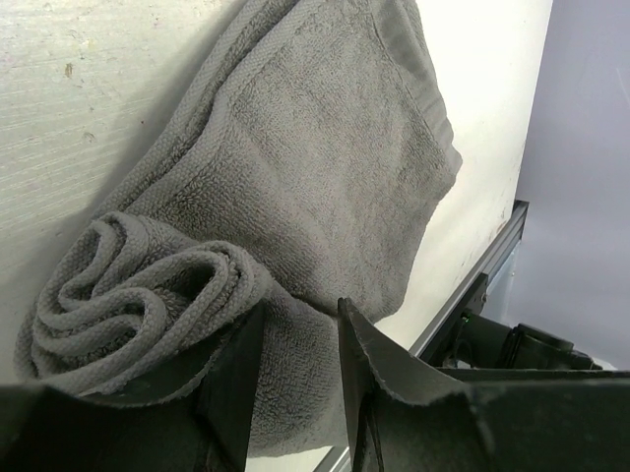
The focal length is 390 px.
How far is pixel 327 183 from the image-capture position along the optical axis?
18.1cm

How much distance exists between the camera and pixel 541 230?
663 mm

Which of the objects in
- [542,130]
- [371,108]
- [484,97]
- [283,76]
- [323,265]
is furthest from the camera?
[542,130]

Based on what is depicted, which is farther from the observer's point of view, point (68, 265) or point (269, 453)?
point (269, 453)

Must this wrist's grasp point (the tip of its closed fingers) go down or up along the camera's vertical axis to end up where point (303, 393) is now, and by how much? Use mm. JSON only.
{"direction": "down", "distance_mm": 38}

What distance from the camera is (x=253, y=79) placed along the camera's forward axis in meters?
0.139

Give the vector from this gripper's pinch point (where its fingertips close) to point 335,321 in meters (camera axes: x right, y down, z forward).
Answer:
(0.015, 0.014, 0.030)

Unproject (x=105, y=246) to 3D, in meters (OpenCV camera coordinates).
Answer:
(-0.061, 0.002, 0.108)

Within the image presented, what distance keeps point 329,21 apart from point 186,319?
0.133 metres

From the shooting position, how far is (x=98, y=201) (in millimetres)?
123

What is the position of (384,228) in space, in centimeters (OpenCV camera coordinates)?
(3.7, -0.6, 22.6)

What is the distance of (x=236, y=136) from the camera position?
0.135 m

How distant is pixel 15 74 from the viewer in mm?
98

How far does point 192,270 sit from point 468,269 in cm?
44.4

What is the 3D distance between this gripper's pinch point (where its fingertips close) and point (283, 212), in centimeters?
3.6

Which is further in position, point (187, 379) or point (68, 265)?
point (68, 265)

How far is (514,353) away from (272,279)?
1.273ft

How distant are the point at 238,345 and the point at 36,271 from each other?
0.226ft

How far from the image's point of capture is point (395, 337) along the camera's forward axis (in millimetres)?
361

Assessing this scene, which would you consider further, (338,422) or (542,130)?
(542,130)

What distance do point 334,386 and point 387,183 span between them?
0.376ft

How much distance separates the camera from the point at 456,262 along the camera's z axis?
1.459 ft

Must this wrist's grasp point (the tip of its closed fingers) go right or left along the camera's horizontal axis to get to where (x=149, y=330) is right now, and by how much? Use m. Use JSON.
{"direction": "left", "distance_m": 0.037}

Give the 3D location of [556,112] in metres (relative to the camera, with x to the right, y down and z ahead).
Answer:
(0.347, -0.187, 0.559)

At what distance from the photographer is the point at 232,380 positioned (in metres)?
0.091

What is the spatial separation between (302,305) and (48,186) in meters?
0.096

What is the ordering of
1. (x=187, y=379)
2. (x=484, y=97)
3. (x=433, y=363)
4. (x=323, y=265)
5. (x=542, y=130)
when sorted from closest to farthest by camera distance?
(x=187, y=379) < (x=323, y=265) < (x=484, y=97) < (x=433, y=363) < (x=542, y=130)
